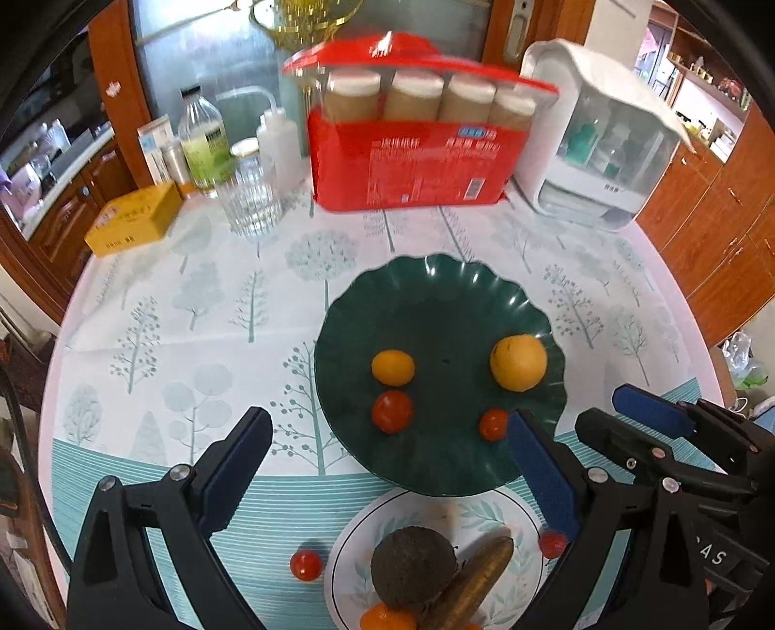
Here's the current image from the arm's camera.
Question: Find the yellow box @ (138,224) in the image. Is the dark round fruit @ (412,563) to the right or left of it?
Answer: right

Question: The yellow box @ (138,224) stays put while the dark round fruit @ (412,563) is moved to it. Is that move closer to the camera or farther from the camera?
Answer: farther

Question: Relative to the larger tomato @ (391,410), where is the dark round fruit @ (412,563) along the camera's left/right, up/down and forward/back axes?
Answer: 0.5 inches to the right, 3.6 inches down, 3.1 inches back

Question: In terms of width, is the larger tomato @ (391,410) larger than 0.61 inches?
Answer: yes

